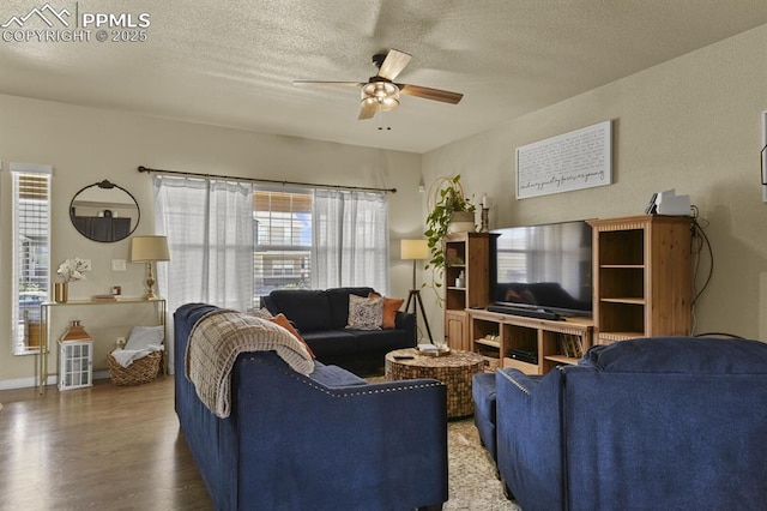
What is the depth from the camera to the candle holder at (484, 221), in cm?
540.6
